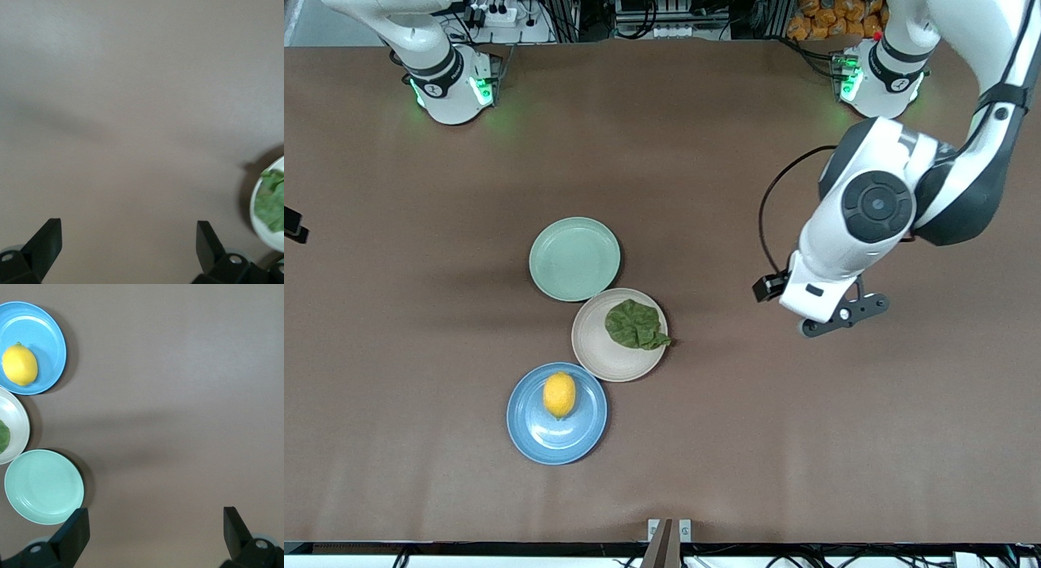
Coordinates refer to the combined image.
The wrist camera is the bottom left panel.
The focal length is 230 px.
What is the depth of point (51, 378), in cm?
52.4
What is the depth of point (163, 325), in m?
0.507
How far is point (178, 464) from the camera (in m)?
0.563
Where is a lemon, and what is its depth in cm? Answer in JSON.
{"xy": [19, 365], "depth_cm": 47.2}
